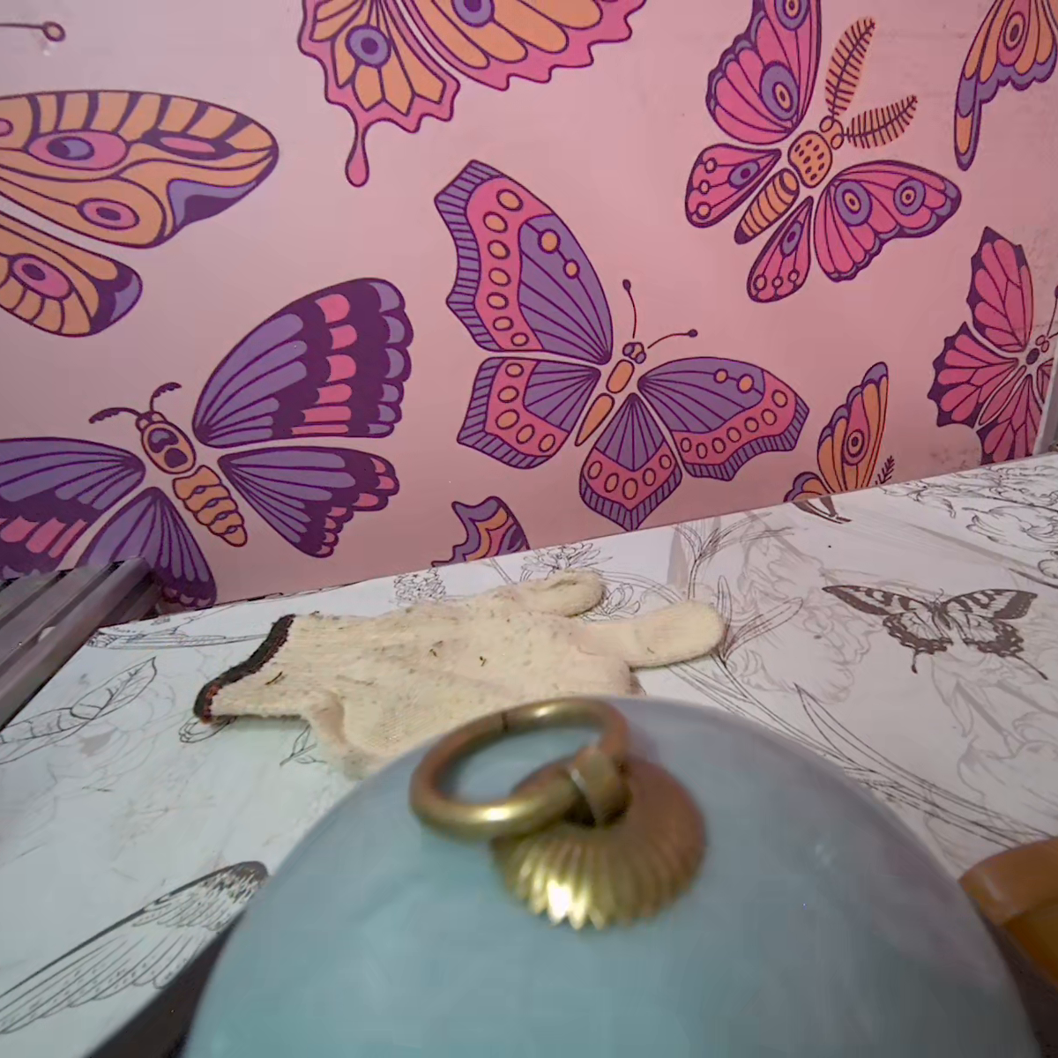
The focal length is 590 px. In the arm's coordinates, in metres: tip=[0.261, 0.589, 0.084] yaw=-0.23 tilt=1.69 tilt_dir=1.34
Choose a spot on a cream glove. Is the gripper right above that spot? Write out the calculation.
Cream glove: pixel (459, 661)
Going straight down, the gripper lands: below the picture
Offset right in the picture ≈ -0.066 m
Offset up in the picture ≈ 0.142 m
Picture right, in the arm's axes = (cos(yaw), sin(yaw)) = (cos(-0.23), sin(-0.23)) = (0.974, -0.228)
Picture up, in the arm's axes = (-sin(yaw), cos(yaw)) = (0.228, 0.974)
Move = offset right × picture right + offset up × picture up = -0.066 × (0.974, -0.228) + 0.142 × (0.228, 0.974) = (-0.032, 0.153) m
Target = tip + move = (0.261, 0.589) + (-0.032, 0.153) = (0.229, 0.742) m
Length of the move = √((-0.032)² + 0.153²) = 0.156 m
Lined up (within 0.02 m)? 0.156 ≥ 0.02, so no
